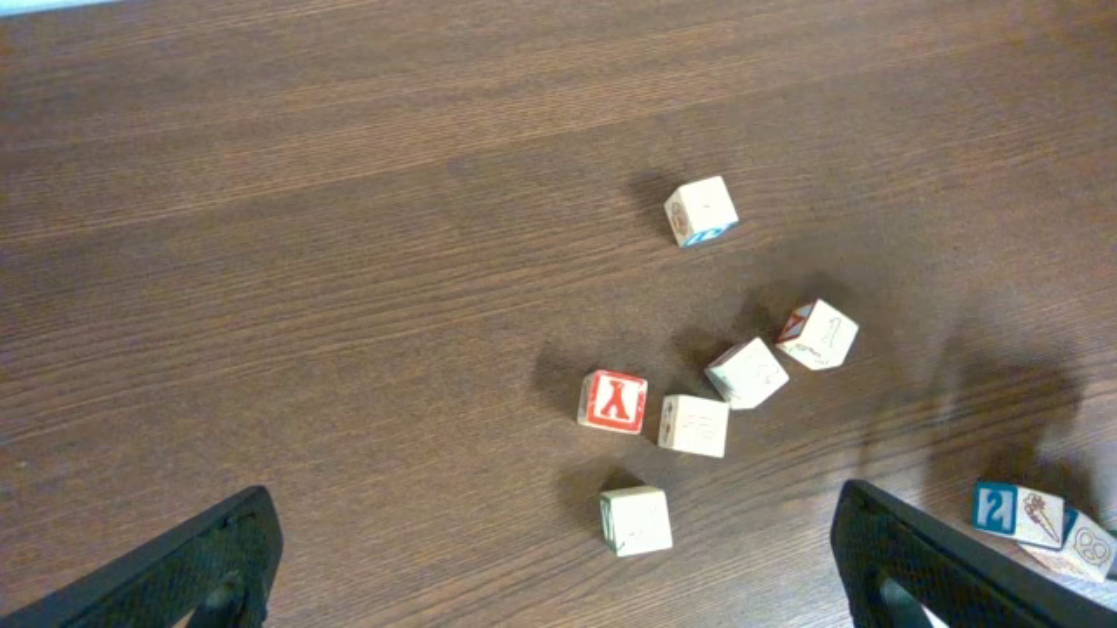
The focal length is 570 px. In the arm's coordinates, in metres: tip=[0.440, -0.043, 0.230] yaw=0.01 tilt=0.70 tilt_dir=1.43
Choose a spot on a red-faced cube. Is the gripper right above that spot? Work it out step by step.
Red-faced cube: at (615, 391)
Where the gripper would land: (508, 467)
Gap right in the picture: about 0.056 m
Gap up in the picture: about 0.041 m
Picture right, in the arm's axes = (cos(yaw), sin(yaw)) = (cos(0.01), sin(0.01)) = (1.000, 0.010)
Picture up, in the arm's axes = (-sin(yaw), cos(yaw)) = (-0.010, 1.000)
Move = gap right * picture right + gap up * picture up = 0.056 * (1.000, 0.010) + 0.041 * (-0.010, 1.000) = (0.056, 0.042) m
Goal = tip + move = (0.440, -0.043) + (0.056, 0.042) = (0.496, -0.001) m
Length of the move = sqrt(0.056^2 + 0.042^2) = 0.070 m
Lined up (within 0.02 m)? 0.070 >= 0.02, so no
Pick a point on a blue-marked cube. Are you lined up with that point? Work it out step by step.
Blue-marked cube: at (700, 203)
Where the gripper would land: (508, 467)
Gap right in the picture: about 0.111 m
Gap up in the picture: about 0.157 m
Picture right, in the arm's axes = (cos(yaw), sin(yaw)) = (cos(0.01), sin(0.01)) = (1.000, 0.010)
Picture up, in the arm's axes = (-sin(yaw), cos(yaw)) = (-0.010, 1.000)
Move = gap right * picture right + gap up * picture up = 0.111 * (1.000, 0.010) + 0.157 * (-0.010, 1.000) = (0.109, 0.158) m
Goal = tip + move = (0.440, -0.043) + (0.109, 0.158) = (0.549, 0.115) m
Length of the move = sqrt(0.109^2 + 0.158^2) = 0.192 m
Lined up (within 0.02 m)? 0.192 >= 0.02, so no
